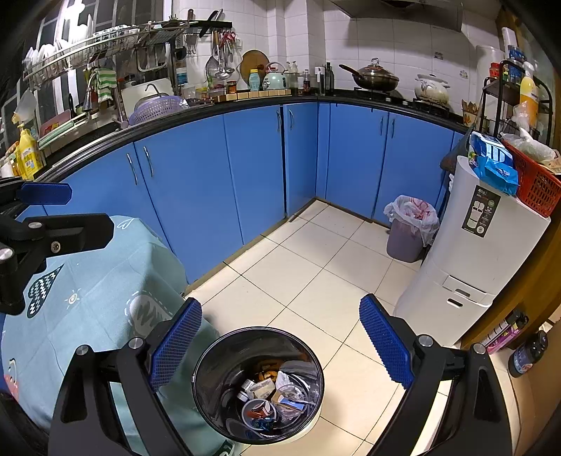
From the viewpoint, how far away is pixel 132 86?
0.70m

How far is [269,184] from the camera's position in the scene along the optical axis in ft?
3.72

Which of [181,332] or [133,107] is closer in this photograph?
[181,332]

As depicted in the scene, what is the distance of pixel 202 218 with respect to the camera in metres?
0.88

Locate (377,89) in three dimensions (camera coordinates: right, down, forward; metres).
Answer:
(0.628, -0.961, 1.057)

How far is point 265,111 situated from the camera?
34.84 inches

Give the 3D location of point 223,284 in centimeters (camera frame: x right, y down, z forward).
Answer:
(-28.0, 22.8, 101.8)

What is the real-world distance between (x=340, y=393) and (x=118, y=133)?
1.17 meters

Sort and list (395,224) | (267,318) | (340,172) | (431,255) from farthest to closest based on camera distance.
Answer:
(340,172) > (395,224) > (267,318) > (431,255)

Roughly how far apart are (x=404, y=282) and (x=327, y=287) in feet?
1.38

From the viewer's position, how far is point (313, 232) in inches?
51.53

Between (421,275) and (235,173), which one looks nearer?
(421,275)

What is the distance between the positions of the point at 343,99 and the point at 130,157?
1113 mm

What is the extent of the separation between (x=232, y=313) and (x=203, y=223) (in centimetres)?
41.2

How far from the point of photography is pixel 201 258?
960 mm

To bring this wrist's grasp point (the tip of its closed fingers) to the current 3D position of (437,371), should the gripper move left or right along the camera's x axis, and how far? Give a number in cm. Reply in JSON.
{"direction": "right", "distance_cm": 5.3}

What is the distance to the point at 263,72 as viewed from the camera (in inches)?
47.91

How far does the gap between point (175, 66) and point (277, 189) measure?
974 millimetres

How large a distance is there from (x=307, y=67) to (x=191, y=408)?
1.88m

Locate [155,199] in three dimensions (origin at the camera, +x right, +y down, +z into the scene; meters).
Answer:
(-0.444, -0.138, 0.669)

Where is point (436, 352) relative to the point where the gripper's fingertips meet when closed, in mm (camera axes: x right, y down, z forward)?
(58, 7, -72)

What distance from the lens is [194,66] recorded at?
3.010 feet

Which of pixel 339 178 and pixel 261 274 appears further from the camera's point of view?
pixel 339 178

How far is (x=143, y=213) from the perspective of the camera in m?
0.65

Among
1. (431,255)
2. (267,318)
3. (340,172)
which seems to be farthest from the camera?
(340,172)

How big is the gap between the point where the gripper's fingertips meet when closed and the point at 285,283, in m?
0.90

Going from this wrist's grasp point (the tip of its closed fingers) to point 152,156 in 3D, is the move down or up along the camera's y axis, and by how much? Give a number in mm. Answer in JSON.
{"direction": "up", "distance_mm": 308}
